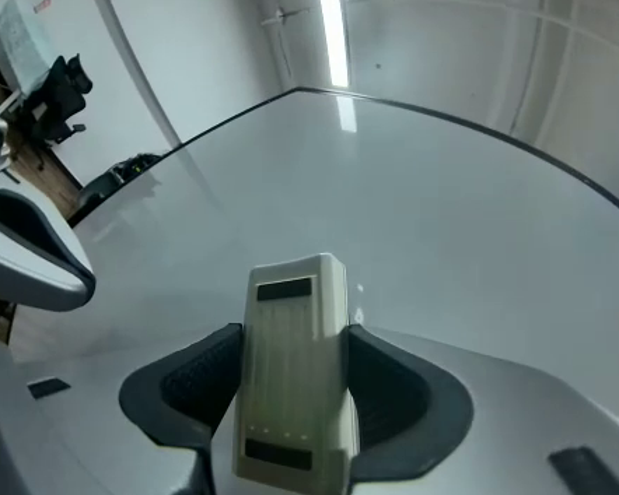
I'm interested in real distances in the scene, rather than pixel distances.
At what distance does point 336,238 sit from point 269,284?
0.089m

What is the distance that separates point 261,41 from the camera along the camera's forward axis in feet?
5.744

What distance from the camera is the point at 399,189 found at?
0.643ft

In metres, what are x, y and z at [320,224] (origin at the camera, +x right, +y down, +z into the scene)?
(0.010, -0.021, 0.191)

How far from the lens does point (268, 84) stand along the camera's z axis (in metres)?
2.210

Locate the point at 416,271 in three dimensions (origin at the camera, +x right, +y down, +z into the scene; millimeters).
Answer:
(80, 20, 151)

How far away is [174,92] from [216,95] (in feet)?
1.606

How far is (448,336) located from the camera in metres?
0.123

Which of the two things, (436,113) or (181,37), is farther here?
(181,37)

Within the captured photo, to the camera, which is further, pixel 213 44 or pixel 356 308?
pixel 213 44

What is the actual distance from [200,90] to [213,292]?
8.354 feet

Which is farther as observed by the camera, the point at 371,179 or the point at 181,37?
the point at 181,37

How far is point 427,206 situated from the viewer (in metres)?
0.179

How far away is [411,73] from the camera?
4.970 feet

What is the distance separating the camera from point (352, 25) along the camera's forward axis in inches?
56.57

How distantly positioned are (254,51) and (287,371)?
2.951 m

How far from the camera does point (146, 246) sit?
22.2cm

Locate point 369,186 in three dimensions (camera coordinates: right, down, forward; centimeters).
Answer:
(6.1, -6.1, 20.5)

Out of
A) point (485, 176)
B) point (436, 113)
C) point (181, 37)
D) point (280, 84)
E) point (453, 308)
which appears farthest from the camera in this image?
point (280, 84)

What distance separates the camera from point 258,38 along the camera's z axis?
1709mm

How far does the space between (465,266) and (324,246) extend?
11.4 cm

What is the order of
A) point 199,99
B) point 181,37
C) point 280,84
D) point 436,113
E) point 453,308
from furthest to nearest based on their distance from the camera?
point 280,84, point 199,99, point 181,37, point 436,113, point 453,308

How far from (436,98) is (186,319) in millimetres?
2397
